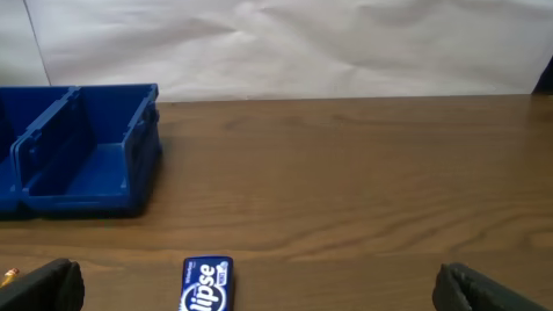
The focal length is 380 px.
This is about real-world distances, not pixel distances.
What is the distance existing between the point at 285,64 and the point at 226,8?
12.1cm

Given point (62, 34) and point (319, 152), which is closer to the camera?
point (319, 152)

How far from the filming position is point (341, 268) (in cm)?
32.3

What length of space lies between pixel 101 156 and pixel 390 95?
455 millimetres

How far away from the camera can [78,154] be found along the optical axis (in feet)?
1.40

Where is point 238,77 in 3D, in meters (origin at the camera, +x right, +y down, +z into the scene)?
(-0.060, -0.122, 0.586)

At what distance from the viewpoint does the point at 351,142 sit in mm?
512

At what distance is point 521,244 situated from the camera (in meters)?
0.35

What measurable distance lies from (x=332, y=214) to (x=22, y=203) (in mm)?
293

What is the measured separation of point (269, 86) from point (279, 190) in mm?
239

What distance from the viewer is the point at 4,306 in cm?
6.8

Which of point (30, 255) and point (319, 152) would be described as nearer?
point (30, 255)

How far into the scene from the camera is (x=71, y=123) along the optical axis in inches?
16.12

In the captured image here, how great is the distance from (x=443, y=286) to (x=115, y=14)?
0.55 meters

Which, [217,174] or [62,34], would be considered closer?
[217,174]

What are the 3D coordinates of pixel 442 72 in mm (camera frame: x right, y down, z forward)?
(271, -136, 626)

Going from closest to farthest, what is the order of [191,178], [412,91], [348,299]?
1. [348,299]
2. [191,178]
3. [412,91]

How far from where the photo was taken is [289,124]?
55.1cm

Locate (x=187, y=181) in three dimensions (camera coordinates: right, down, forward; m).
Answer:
(-0.100, 0.029, 0.423)

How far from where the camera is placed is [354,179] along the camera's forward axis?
1.433 ft

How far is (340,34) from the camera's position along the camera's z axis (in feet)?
1.86

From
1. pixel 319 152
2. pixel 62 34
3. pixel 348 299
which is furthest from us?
pixel 62 34

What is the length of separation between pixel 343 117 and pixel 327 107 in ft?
0.14
